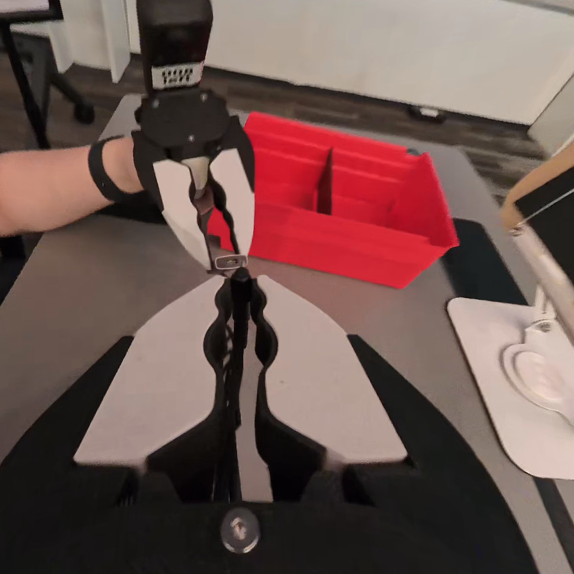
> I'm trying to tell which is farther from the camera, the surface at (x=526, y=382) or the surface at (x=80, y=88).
Between the surface at (x=526, y=382) and the surface at (x=80, y=88), the one lying at greater depth is the surface at (x=80, y=88).
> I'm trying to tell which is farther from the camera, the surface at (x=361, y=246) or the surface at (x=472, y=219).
Between the surface at (x=361, y=246) and the surface at (x=472, y=219), the one lying at greater depth is the surface at (x=472, y=219).
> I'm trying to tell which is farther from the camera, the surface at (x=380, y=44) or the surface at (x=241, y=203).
Between the surface at (x=380, y=44) and the surface at (x=241, y=203), the one lying at greater depth is the surface at (x=380, y=44).
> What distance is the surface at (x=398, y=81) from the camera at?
The depth of the surface at (x=398, y=81) is 2.808m.
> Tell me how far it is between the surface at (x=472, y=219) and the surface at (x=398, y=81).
The surface at (x=472, y=219) and the surface at (x=398, y=81) sit about 2.664m from each other.
